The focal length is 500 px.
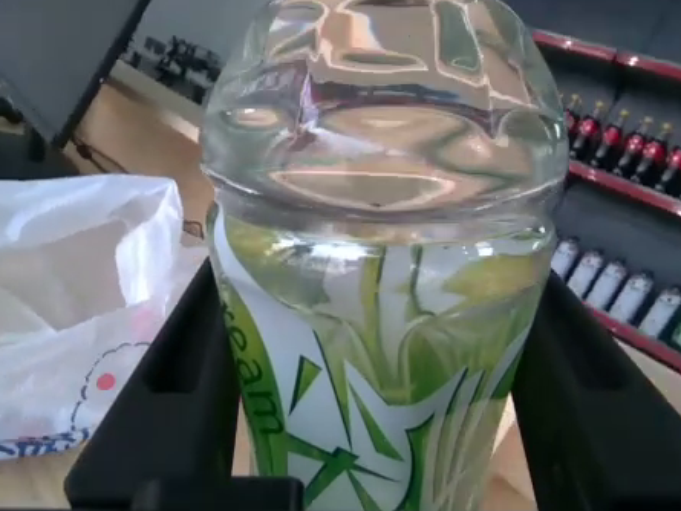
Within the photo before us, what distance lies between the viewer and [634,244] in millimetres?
1730

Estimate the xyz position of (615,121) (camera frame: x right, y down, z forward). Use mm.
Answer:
(937, -456, 1706)

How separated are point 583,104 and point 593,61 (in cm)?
14.2

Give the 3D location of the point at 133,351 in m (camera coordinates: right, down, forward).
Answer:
(-0.140, 0.065, 0.335)

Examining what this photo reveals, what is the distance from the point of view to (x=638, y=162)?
163.2 cm

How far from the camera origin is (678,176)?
61.42 inches

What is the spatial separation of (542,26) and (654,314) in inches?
43.78

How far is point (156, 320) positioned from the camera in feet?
1.15

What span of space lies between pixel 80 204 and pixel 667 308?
5.459ft

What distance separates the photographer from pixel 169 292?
1.225 ft

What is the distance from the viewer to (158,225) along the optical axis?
415mm

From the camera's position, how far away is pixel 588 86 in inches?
69.58

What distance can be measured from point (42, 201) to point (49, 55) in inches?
14.15

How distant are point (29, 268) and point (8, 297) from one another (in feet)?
0.09

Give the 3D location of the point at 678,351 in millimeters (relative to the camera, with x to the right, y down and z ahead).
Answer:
(996, 282, 1469)

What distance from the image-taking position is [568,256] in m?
1.73

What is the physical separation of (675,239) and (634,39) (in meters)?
0.69

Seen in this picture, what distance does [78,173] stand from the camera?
734 mm
